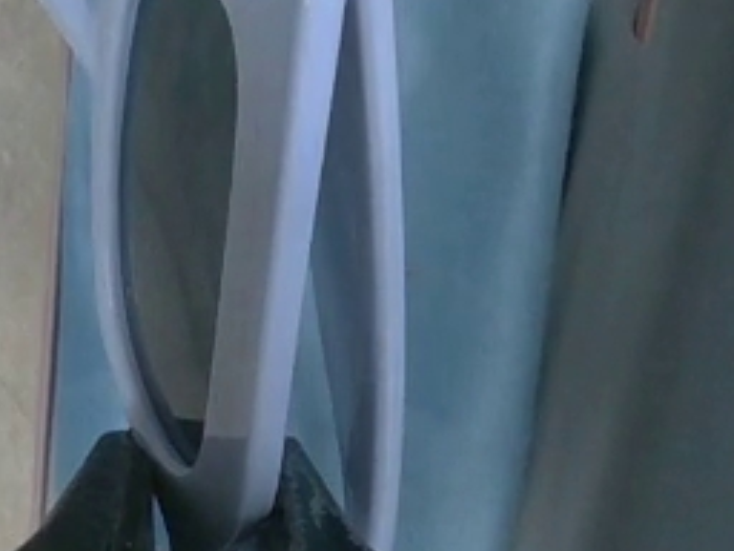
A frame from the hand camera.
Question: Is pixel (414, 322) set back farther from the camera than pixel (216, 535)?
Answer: yes

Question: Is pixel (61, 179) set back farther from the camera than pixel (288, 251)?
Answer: yes

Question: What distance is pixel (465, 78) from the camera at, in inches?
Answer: about 6.1 in

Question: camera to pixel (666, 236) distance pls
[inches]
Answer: about 5.7 in

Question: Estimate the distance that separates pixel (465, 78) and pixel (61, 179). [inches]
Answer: about 2.2 in

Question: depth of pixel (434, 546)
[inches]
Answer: about 6.4 in

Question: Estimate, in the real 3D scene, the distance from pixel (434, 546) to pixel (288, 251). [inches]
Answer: about 2.7 in

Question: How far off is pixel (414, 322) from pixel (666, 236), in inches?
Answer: about 1.3 in

